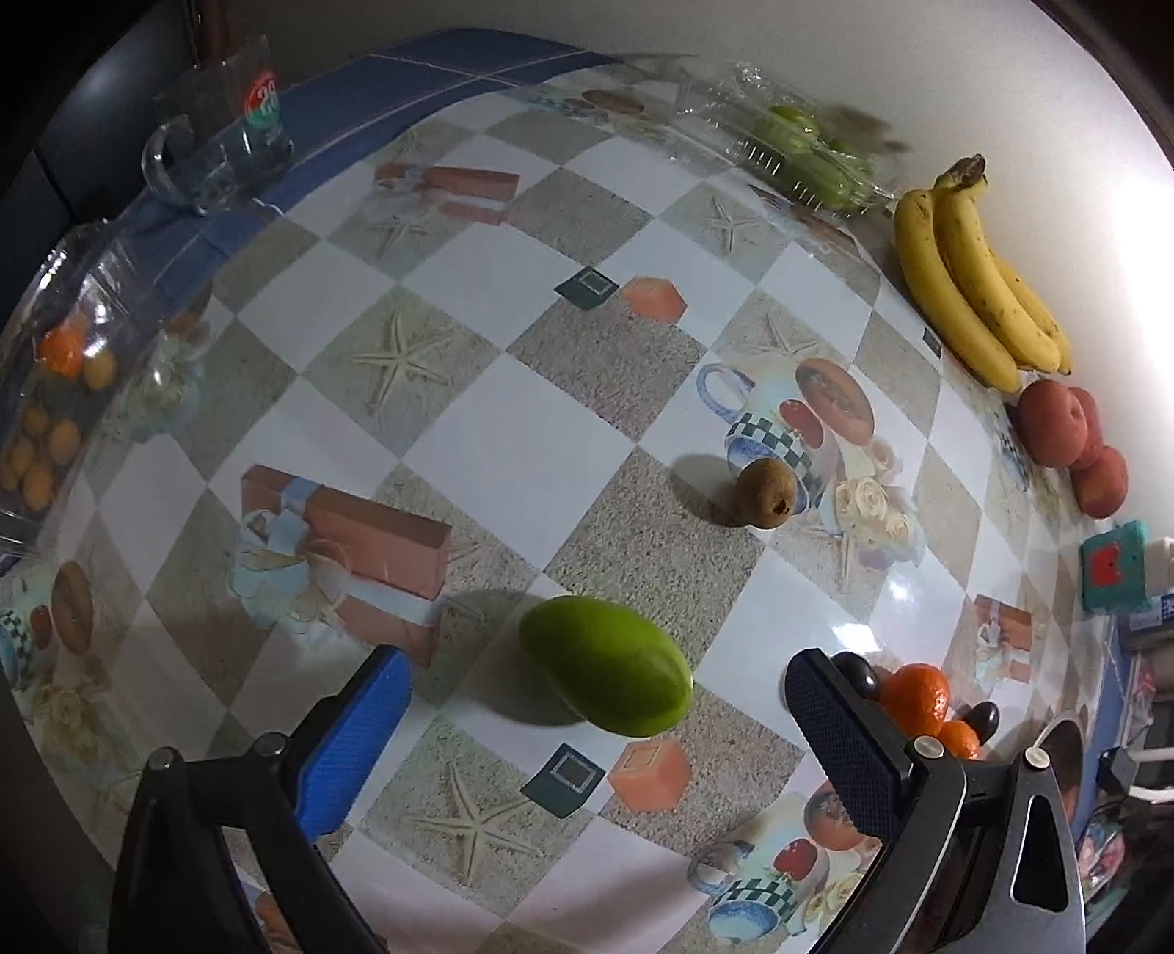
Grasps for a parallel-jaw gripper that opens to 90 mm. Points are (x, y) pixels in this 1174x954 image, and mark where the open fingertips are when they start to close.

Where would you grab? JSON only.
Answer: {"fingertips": [[726, 446], [783, 554]]}

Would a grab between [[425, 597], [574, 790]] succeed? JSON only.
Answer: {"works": false, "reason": "misses"}

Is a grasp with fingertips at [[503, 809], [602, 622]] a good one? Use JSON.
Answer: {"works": false, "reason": "finger_hits_object"}

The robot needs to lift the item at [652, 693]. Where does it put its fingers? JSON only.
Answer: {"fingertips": [[538, 721], [663, 599]]}

